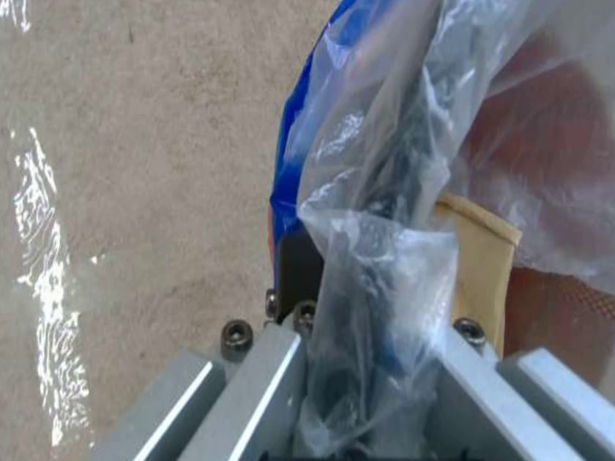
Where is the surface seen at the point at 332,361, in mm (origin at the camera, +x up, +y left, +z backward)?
(-24, -6, -88)

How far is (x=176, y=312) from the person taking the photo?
0.41m

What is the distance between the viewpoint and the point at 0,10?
1.191 ft

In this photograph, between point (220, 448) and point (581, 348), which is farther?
point (581, 348)

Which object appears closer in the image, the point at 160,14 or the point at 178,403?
the point at 178,403

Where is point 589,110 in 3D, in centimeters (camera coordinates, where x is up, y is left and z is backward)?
(4.1, -12.6, -16.3)

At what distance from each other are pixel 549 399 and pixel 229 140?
16.34 inches

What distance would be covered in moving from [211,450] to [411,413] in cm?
4.5

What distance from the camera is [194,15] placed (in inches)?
17.33

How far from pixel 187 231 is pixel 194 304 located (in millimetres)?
65

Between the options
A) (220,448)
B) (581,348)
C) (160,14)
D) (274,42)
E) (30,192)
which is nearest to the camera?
(220,448)

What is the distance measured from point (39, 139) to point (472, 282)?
0.43 metres

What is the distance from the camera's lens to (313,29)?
50.1 centimetres

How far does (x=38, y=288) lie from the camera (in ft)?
1.18

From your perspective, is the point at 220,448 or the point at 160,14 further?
the point at 160,14

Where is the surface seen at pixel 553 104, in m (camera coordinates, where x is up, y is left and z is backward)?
(0.043, -0.113, -0.166)

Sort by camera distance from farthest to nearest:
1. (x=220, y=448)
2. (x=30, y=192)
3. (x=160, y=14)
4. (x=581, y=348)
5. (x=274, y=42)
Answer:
(x=274, y=42) → (x=160, y=14) → (x=30, y=192) → (x=581, y=348) → (x=220, y=448)

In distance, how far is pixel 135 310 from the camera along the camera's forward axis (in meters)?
0.39

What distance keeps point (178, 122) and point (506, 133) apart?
360 millimetres

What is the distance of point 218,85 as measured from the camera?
1.462 ft

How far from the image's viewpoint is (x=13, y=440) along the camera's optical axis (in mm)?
342

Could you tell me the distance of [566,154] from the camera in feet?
0.56

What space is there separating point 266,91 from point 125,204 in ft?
0.67
